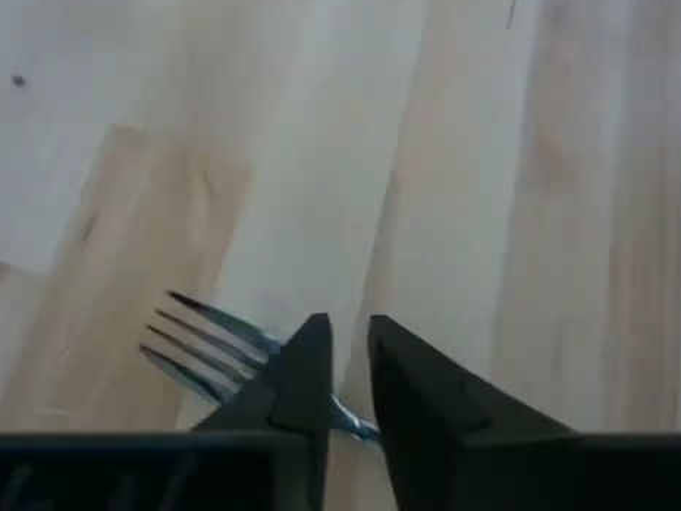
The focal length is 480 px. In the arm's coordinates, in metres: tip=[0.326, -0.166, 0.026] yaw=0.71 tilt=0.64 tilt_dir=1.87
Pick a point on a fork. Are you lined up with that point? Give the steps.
Fork: at (237, 325)
Where the gripper would land, going straight down: (311, 340)
Offset right in the image ≈ -0.022 m
Offset up in the image ≈ 0.004 m
Image right, in the arm's axes = (cos(yaw), sin(yaw)) = (cos(0.71), sin(0.71)) = (0.758, 0.652)
Image up, in the arm's axes = (-sin(yaw), cos(yaw)) = (-0.652, 0.758)
Move = offset right * image right + offset up * image up = -0.022 * (0.758, 0.652) + 0.004 * (-0.652, 0.758) = (-0.019, -0.011) m
Target = tip + move = (0.326, -0.166) + (-0.019, -0.011) = (0.307, -0.177) m
Length of the move = sqrt((-0.019)^2 + (-0.011)^2) = 0.022 m
Lined up (within 0.02 m)? 0.022 >= 0.02, so no
